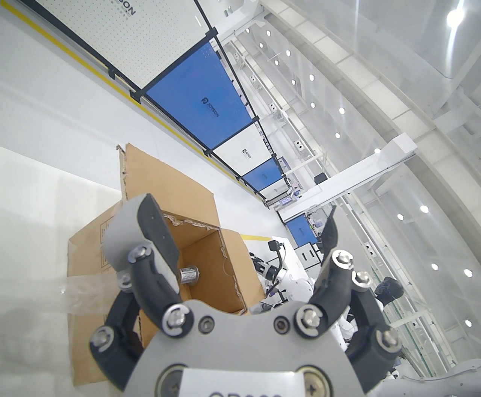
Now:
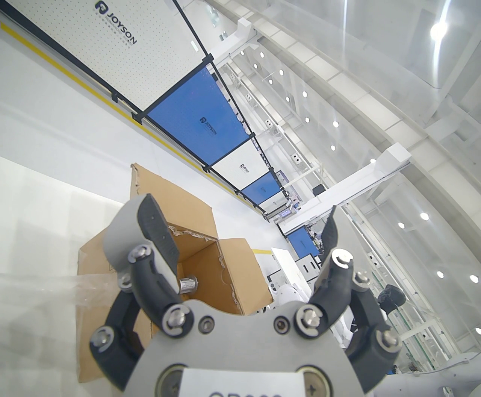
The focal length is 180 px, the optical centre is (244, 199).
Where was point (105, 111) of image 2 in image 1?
[101, 88]
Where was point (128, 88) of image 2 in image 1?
[126, 63]
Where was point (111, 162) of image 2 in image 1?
[108, 143]
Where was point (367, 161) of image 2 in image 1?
[371, 151]
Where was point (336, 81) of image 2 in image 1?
[346, 64]
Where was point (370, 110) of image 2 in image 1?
[378, 97]
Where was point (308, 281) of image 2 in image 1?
[306, 269]
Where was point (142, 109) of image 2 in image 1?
[141, 87]
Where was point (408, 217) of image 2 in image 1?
[408, 209]
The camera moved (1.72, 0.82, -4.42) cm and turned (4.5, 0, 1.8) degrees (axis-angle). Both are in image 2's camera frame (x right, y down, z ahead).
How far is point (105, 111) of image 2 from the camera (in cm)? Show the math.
In image 1: (101, 88)
Lens distortion: too large to triangulate
Depth ~ 171.4 cm
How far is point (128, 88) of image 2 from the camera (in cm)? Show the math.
In image 1: (126, 63)
Lens distortion: too large to triangulate
Depth ~ 194.6 cm
